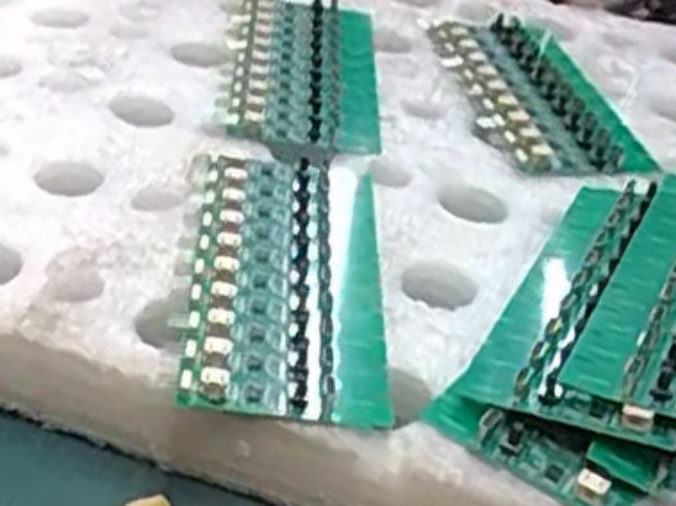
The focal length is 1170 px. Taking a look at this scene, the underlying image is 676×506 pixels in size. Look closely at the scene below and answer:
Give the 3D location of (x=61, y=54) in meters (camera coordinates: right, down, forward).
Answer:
(-0.121, -0.087, 0.504)

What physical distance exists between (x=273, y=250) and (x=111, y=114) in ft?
0.37

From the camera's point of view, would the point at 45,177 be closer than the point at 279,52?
Yes

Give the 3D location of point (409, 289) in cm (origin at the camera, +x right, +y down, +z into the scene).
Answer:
(2.4, 1.2, 39.8)

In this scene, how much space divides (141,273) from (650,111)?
268 mm

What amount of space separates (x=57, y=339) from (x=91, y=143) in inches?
4.74

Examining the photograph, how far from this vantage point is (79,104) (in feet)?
1.54

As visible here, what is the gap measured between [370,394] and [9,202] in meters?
0.15

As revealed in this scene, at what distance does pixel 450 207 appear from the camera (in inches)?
17.57

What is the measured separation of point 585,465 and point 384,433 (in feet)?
0.18

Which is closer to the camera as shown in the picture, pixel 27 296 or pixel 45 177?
pixel 27 296

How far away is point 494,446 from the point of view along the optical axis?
1.101 ft

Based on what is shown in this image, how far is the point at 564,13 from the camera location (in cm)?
61.9

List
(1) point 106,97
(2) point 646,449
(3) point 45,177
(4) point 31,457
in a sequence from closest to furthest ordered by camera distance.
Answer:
(2) point 646,449 → (4) point 31,457 → (3) point 45,177 → (1) point 106,97

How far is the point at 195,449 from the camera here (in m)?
0.35

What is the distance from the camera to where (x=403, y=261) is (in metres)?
0.41

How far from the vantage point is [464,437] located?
1.108 feet

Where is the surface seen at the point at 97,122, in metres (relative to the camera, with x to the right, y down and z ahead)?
(-0.096, -0.052, 0.462)

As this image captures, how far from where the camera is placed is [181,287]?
0.37m

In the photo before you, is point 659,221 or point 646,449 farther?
point 659,221

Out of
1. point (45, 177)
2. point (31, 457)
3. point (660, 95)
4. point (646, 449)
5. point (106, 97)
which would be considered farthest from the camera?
point (660, 95)

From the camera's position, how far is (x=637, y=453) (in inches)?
12.87

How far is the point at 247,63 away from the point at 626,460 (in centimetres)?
25.4
